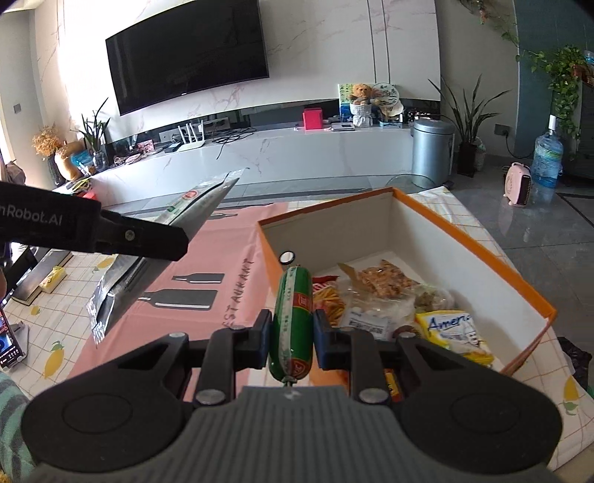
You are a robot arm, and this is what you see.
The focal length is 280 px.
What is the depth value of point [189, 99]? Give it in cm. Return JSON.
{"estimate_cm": 171.6}
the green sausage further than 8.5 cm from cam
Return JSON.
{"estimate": true}
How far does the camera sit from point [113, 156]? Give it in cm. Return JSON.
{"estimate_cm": 197.5}
